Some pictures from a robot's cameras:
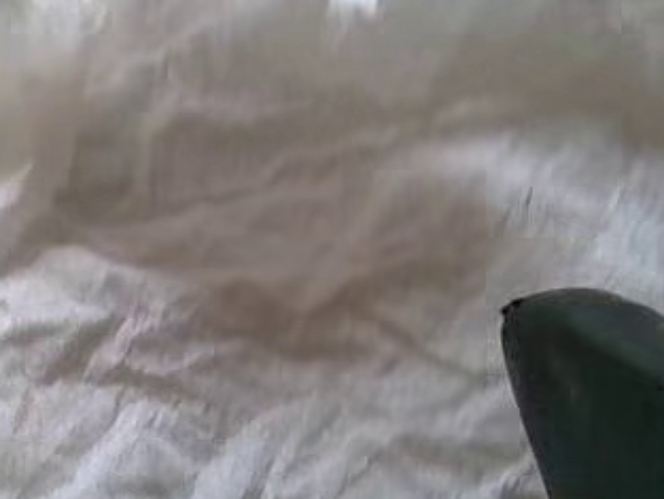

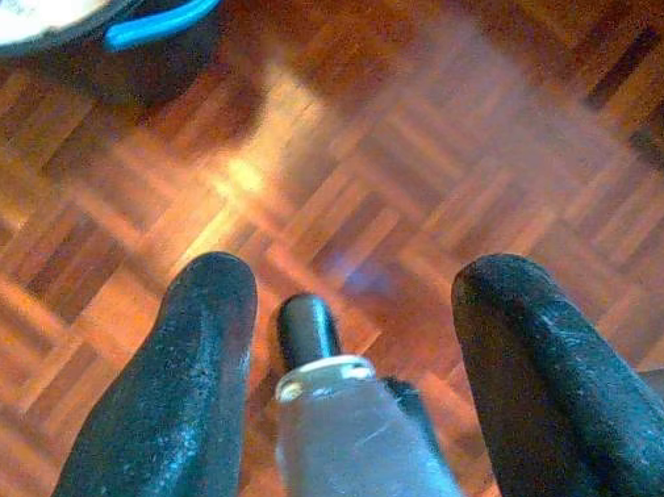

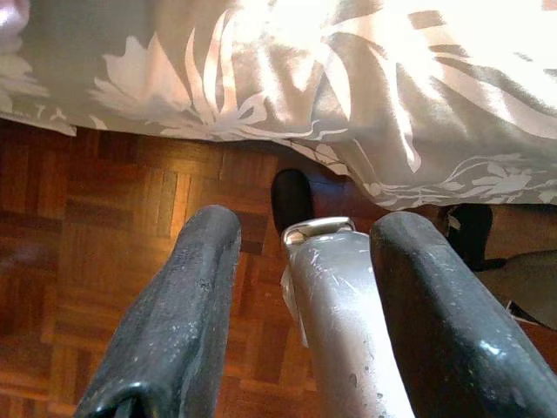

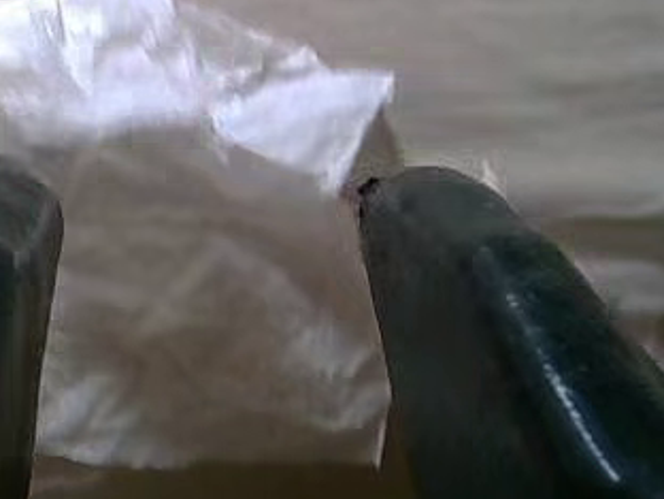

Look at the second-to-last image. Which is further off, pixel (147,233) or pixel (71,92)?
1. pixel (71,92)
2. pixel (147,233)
2
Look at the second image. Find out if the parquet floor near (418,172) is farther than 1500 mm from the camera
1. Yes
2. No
2
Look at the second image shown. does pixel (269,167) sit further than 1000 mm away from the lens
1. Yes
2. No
2
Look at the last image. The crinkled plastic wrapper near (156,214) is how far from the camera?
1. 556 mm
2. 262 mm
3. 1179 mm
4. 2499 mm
2
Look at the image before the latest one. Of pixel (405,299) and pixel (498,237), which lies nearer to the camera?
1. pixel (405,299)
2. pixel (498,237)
1
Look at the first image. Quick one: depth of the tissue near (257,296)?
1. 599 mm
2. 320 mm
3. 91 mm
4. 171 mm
4
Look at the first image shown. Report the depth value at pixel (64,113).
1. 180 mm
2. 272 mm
1
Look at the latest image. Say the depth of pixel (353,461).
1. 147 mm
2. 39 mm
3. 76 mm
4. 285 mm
4
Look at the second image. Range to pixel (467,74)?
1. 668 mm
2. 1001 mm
1
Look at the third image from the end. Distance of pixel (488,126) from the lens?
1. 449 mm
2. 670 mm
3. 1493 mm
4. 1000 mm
2
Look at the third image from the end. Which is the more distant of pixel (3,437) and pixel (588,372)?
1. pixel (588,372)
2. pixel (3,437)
2
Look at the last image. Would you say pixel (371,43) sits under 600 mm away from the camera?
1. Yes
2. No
1
